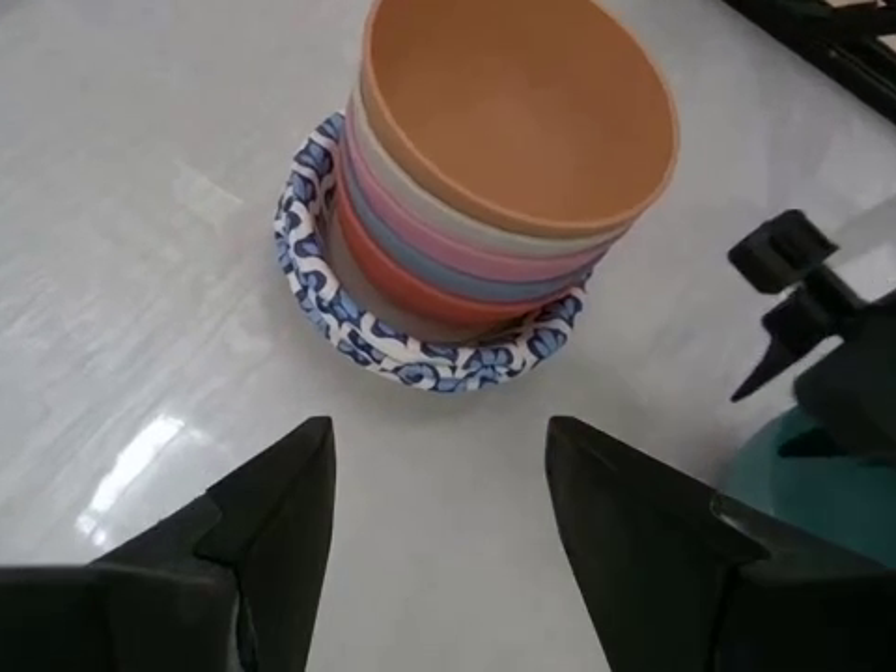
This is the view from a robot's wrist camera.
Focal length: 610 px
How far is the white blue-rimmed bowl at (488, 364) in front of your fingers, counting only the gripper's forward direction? 7.7 inches
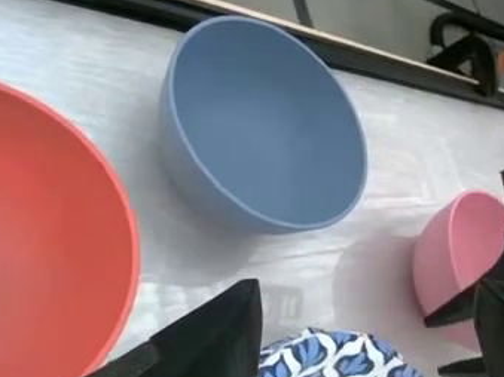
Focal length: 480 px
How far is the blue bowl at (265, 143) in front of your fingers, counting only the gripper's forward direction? 11.5 inches
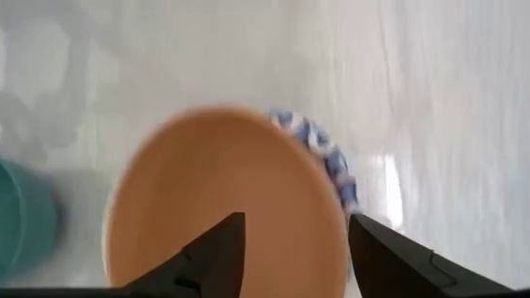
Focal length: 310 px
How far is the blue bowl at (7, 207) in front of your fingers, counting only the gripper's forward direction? 9.4 inches
